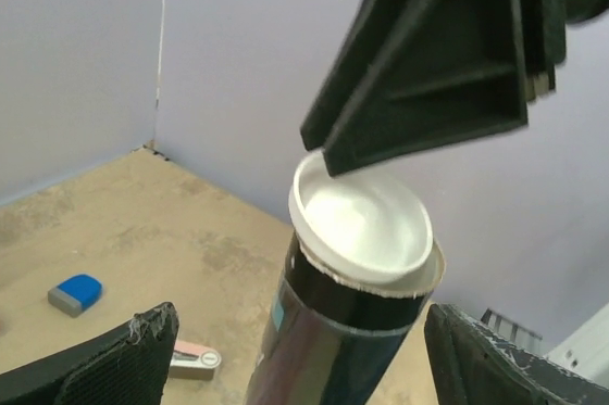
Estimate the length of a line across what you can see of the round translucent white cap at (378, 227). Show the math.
Real size ≈ 6.2 cm
Endpoints: (289, 202), (431, 243)
Apparent size = √((431 − 289)² + (243 − 202)²) = 148 px
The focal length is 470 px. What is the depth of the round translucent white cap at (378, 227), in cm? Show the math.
Distance = focal length × real size / apparent size = 470 × 6.2 / 148 = 19.7 cm
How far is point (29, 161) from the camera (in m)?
0.71
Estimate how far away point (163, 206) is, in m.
0.79
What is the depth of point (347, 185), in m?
0.20
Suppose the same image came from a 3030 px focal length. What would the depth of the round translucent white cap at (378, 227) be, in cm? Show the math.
Distance = focal length × real size / apparent size = 3030 × 6.2 / 148 = 126.9 cm
